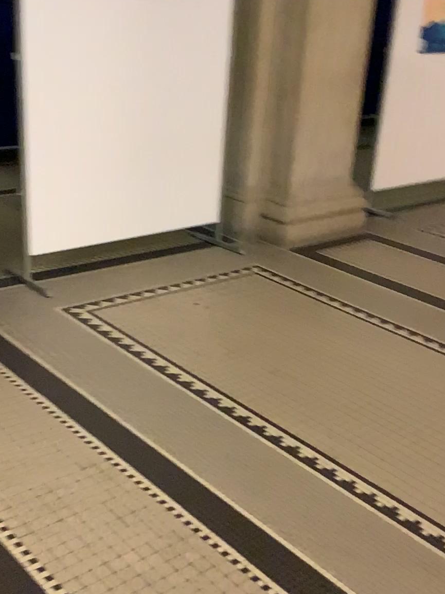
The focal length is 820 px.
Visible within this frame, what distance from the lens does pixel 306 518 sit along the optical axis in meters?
2.36

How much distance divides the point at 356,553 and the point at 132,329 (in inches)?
62.5

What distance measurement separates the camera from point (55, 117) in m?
3.84

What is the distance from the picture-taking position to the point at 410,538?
90.5 inches

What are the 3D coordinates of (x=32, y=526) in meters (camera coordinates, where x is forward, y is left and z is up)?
(2.23, 0.52, -0.63)

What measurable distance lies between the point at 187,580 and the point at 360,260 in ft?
9.25

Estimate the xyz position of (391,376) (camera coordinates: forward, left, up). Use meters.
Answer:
(3.26, -0.67, -0.31)

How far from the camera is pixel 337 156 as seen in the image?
4.87 m

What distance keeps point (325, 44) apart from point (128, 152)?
1.32 metres

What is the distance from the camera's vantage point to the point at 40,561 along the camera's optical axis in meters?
2.09

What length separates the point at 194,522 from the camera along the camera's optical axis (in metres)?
2.31

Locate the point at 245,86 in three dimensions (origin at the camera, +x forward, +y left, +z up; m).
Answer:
(4.61, -0.13, 1.18)

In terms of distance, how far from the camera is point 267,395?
3045 millimetres

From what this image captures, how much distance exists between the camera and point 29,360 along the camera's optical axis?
3.16 m

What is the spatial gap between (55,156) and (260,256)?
127cm

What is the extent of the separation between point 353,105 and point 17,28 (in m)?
2.07

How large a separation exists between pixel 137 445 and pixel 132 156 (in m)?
1.94

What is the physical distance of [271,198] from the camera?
482 centimetres
